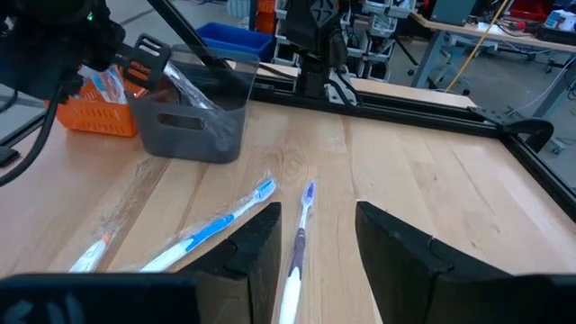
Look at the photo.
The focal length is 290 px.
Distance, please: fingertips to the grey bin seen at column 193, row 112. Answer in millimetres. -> 253 millimetres from the fingertips.
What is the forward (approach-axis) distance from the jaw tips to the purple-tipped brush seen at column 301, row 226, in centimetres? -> 17.3 centimetres ahead.
